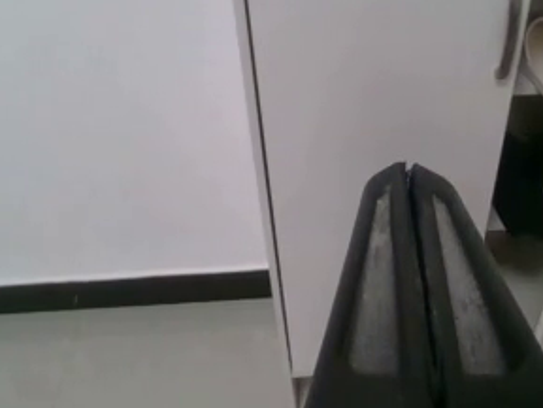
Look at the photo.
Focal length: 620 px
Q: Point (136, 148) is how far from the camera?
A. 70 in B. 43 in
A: B. 43 in
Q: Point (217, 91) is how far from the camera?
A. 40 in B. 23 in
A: A. 40 in
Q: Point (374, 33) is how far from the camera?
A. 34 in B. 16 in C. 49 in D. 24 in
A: D. 24 in
